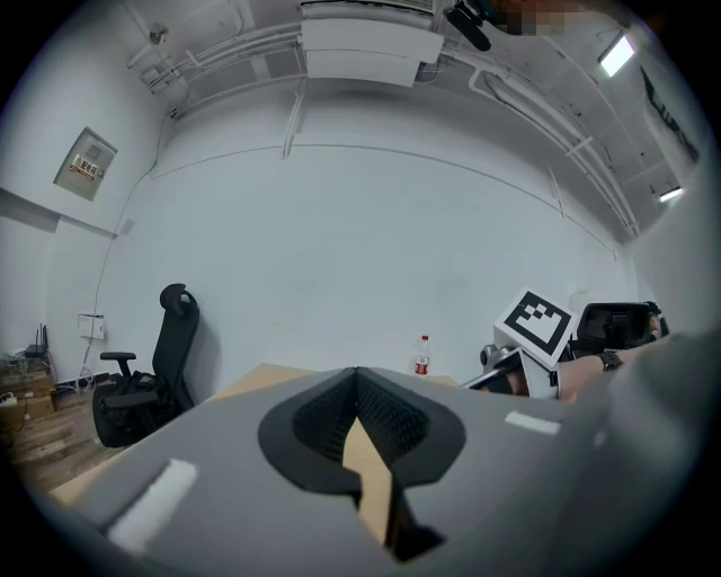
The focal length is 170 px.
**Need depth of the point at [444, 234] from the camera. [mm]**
About 916 mm.

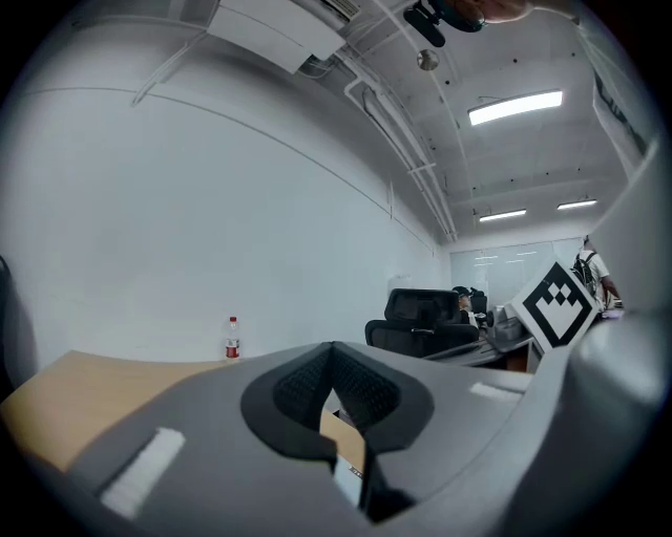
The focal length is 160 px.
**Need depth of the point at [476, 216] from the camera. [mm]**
About 3774 mm.

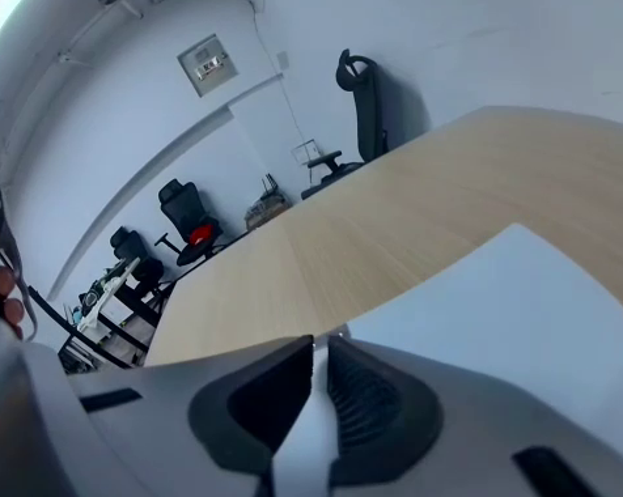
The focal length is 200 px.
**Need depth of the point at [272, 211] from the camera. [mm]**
About 2393 mm.

